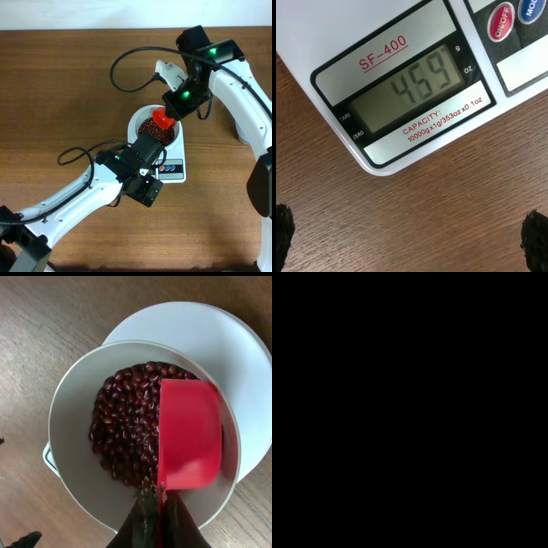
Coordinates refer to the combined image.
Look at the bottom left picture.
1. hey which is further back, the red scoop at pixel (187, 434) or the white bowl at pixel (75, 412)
The white bowl.
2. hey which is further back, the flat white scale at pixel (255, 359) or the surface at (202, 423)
The flat white scale at pixel (255, 359).
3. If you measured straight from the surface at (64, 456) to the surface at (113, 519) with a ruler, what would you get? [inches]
2.1 inches.
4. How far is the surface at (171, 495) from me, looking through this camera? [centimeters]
8.4 centimeters.
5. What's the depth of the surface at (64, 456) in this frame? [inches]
6.6 inches.
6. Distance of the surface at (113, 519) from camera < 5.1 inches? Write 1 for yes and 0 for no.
0
